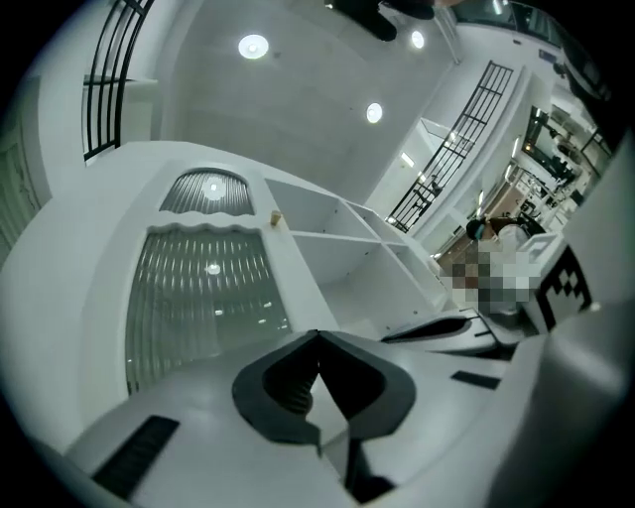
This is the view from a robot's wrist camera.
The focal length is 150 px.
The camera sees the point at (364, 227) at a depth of 0.59 m.
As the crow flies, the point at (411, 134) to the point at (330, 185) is 3.70 m.
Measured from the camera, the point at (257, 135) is 3.40 m away.
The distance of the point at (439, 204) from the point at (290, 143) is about 4.68 m.
